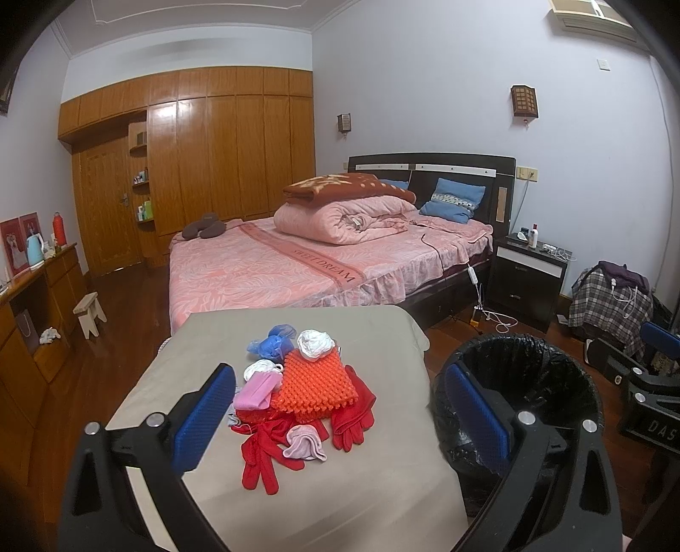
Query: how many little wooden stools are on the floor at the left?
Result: just one
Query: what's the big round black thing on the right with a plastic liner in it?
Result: a trash can
Query: the crumpled white bag at (315, 345), width
[millimetres] Reply in plain English.
Result: I'd say 50mm.
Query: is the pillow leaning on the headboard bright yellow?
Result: no, it's blue
Query: Estimate depth: the blue bag at (272, 342). [millimetres] Reply in plain English.
Result: Depth: 417mm.
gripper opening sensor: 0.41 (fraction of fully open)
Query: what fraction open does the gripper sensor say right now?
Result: 0.41 of fully open
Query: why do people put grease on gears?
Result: it cuts down friction and wear so the gears run smoothly and last longer.
